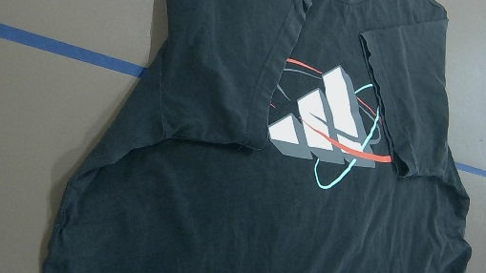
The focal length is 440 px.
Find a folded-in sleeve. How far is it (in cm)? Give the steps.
Position in the image: (406, 54)
Edges: (403, 26), (406, 175)
Size in the image = √((406 − 403)² + (175 − 26)²) = 149 px
Actual size ≈ 20.4 cm
Depth = focal length × actual size / size in the image = 440 × 20.4 / 149 = 60.2 cm
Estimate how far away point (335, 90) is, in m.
0.51
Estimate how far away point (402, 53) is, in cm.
59.5
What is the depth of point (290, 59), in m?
0.47
